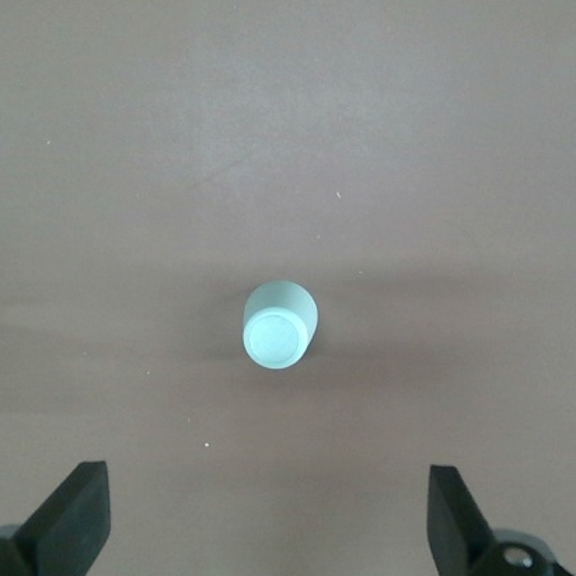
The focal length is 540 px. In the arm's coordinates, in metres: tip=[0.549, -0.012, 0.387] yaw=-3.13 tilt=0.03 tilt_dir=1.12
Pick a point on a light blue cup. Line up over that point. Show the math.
Light blue cup: at (280, 307)
Where the gripper would land: (301, 284)
Gap right in the picture ≈ -0.016 m
Gap up in the picture ≈ -0.007 m
Picture right, in the arm's axes = (cos(yaw), sin(yaw)) = (cos(-3.13), sin(-3.13)) = (-1.000, -0.012)
Picture up, in the arm's axes = (-sin(yaw), cos(yaw)) = (0.012, -1.000)
Move = gap right × picture right + gap up × picture up = -0.016 × (-1.000, -0.012) + (-0.007) × (0.012, -1.000) = (0.016, 0.007) m
New position = tip + move = (0.549, -0.012) + (0.016, 0.007) = (0.565, -0.005) m
Distance to move = √(0.016² + 0.007²) = 0.017 m
Already lined up (within 0.02 m)? 0.017 < 0.02, so yes
